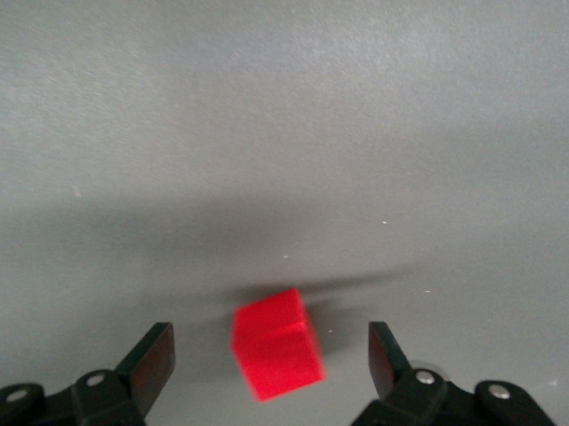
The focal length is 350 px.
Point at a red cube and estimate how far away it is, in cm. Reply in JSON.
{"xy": [276, 350], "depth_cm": 14.7}
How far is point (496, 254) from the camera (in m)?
0.191
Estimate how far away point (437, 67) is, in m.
0.165
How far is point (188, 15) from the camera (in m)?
0.152
